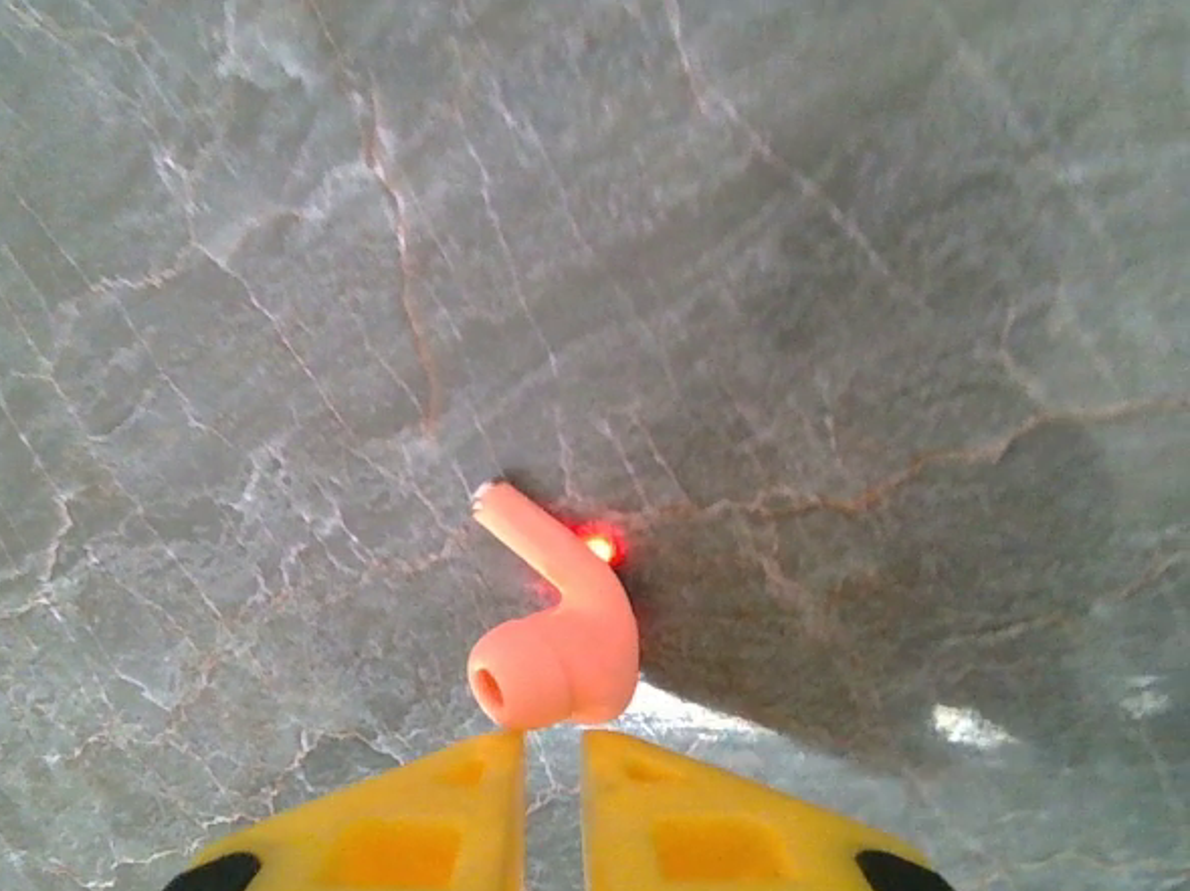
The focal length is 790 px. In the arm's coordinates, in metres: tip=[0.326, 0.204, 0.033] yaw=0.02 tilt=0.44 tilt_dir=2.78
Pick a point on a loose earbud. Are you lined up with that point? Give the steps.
Loose earbud: at (554, 649)
Going straight down, the gripper lands at: (563, 754)
Error right in the image ≈ -0.002 m
Error up in the image ≈ 0.014 m
Image right, in the arm's axes = (cos(yaw), sin(yaw)) = (cos(0.02), sin(0.02)) = (1.000, 0.020)
Image up, in the arm's axes = (-sin(yaw), cos(yaw)) = (-0.020, 1.000)
Move = error right × image right + error up × image up = -0.002 × (1.000, 0.020) + 0.014 × (-0.020, 1.000) = (-0.002, 0.014) m
Goal = tip + move = (0.326, 0.204) + (-0.002, 0.014) = (0.324, 0.218) m
Length of the move = √((-0.002)² + 0.014²) = 0.014 m
Lined up (within 0.02 m)? 0.014 < 0.02, so yes
